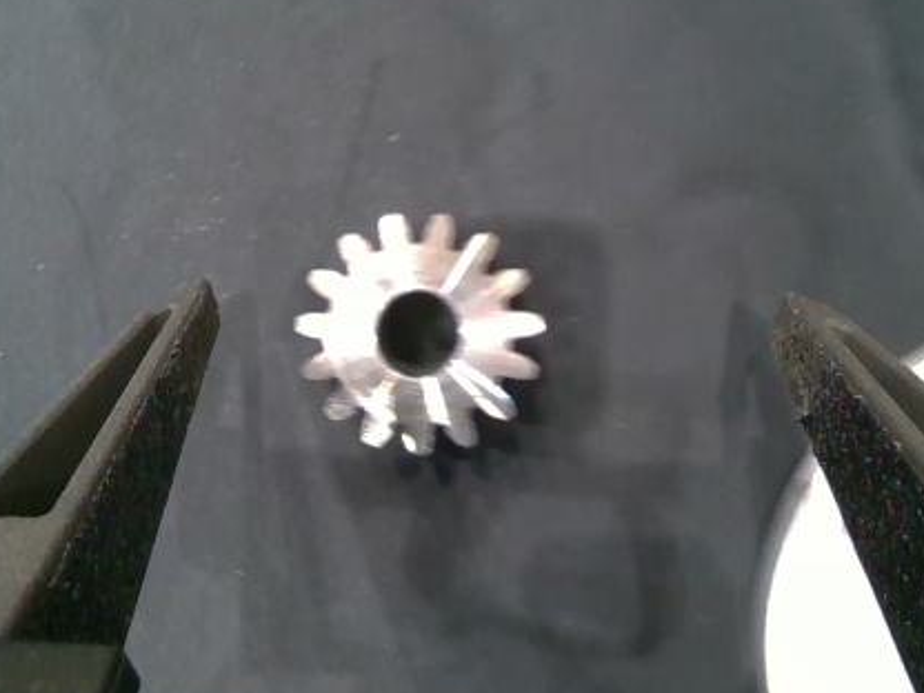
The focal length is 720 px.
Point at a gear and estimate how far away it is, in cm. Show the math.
Location: (414, 298)
Edges: (402, 443), (436, 216)
Size in pixels = √((436 - 402)² + (443 - 216)²) = 230 px
Real size ≈ 4.2 cm
Distance from the camera = focal length · real size / size in pixels = 720 · 4.2 / 230 = 13.1 cm
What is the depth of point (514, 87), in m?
0.148
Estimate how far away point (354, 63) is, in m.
0.147
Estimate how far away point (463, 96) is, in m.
0.148
